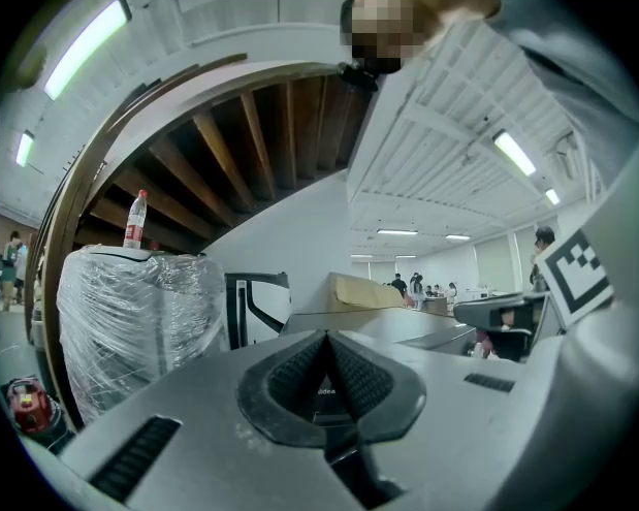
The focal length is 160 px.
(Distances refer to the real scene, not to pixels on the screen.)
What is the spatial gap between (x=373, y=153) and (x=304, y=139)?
2.521ft

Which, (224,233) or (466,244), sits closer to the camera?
(224,233)

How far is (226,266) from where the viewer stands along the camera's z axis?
150.6cm

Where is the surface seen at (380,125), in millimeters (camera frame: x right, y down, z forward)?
(537, -1164, 1094)

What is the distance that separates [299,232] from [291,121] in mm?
1048

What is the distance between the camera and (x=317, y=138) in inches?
45.93

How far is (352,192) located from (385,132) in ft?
3.591

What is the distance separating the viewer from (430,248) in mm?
4498

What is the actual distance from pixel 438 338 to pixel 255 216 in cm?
176.4

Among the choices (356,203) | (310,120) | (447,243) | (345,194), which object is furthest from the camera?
(447,243)

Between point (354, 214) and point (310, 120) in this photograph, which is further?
point (354, 214)

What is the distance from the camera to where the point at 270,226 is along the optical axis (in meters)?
1.627

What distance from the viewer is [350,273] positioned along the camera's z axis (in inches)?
66.84

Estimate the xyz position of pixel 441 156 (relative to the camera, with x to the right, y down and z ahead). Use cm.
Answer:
(165.8, -136.3, 158.0)

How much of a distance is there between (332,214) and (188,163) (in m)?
1.435

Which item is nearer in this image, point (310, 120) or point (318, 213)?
point (310, 120)

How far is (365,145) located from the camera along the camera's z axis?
1339mm

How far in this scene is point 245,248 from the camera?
1559 millimetres

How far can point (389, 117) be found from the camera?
0.995 m

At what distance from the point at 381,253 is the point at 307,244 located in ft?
11.544

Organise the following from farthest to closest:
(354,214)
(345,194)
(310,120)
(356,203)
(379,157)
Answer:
(354,214) → (356,203) → (345,194) → (379,157) → (310,120)

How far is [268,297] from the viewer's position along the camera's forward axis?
3.472 feet

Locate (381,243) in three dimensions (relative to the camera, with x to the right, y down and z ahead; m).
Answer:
(1.802, -0.363, 4.338)
